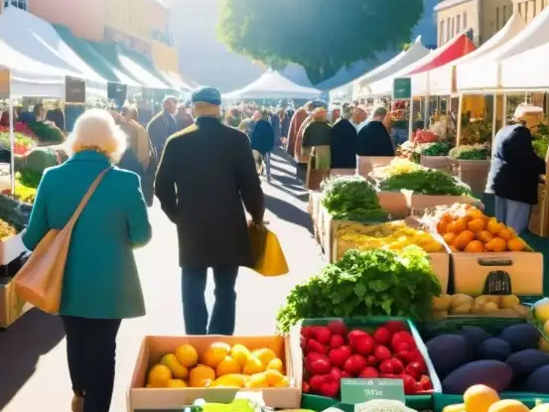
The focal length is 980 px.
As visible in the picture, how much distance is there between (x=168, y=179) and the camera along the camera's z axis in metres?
6.37

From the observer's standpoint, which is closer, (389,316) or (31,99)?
(389,316)

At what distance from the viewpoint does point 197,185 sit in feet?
20.6

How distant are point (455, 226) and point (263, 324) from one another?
72.0 inches

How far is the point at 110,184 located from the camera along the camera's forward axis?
5.08 m

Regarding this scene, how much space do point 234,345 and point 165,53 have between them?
57.2m

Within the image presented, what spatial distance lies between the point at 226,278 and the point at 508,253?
6.66 ft

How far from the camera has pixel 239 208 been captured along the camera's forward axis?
20.8 ft

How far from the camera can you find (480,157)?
1602cm

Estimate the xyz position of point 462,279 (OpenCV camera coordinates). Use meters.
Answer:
(1.31, 0.51, 6.89)

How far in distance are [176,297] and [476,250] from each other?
343cm

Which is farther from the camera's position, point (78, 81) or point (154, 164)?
point (154, 164)

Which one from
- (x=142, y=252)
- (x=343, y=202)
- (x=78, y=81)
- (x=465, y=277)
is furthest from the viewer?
(x=78, y=81)

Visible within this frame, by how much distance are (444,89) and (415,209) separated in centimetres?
571

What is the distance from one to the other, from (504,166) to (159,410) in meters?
7.63

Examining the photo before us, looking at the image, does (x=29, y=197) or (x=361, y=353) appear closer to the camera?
(x=361, y=353)

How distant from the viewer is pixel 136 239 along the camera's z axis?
515 centimetres

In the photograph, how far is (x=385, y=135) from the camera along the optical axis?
612 inches

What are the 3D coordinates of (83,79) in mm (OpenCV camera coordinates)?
(-2963, -1961, 15105)

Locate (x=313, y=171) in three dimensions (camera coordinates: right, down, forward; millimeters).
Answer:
(650, -586, 16584)

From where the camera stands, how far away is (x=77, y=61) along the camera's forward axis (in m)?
21.9

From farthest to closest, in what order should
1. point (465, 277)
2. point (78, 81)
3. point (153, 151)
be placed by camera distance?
point (153, 151) → point (78, 81) → point (465, 277)

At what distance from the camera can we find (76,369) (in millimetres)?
5571
